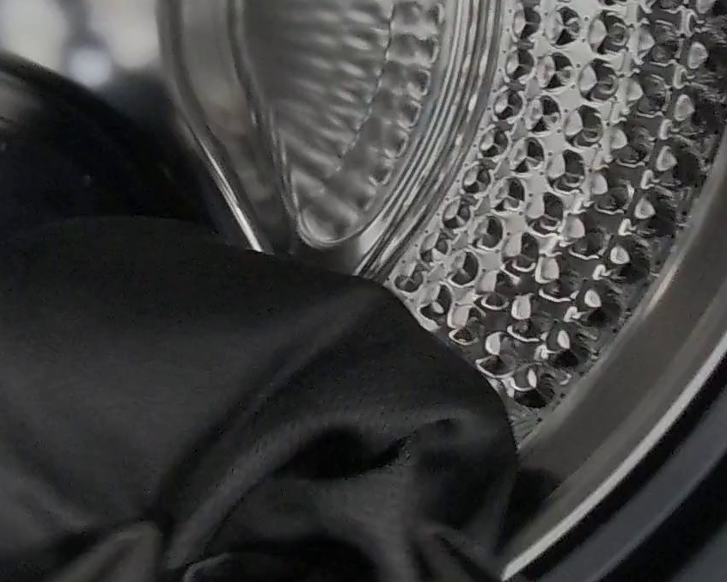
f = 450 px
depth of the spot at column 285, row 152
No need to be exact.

24 centimeters

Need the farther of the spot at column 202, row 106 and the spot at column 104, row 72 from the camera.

the spot at column 202, row 106

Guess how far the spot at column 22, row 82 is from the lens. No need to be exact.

15 centimeters

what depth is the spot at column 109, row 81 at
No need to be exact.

16 centimeters

